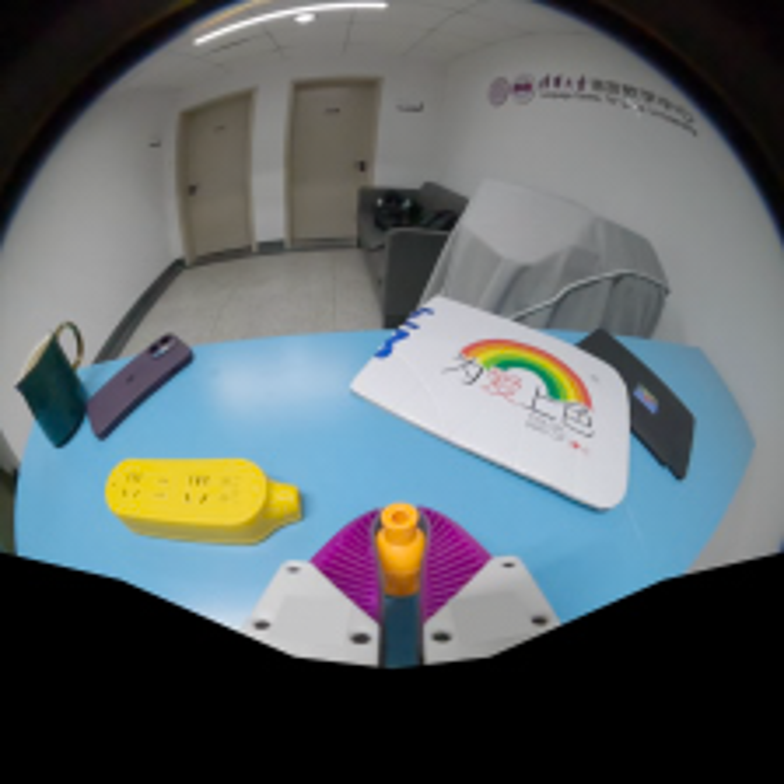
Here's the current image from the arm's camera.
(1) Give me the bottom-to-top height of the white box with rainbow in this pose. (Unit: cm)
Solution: Its top is 2.2 cm up.
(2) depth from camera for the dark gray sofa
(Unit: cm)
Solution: It's about 145.3 cm away.
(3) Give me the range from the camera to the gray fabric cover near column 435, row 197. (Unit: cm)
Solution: Its depth is about 227.8 cm.
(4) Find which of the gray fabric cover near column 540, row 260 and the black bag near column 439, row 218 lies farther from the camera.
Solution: The black bag is more distant.
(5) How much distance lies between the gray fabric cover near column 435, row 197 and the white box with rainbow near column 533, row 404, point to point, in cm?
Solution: Just about 263.4 cm.
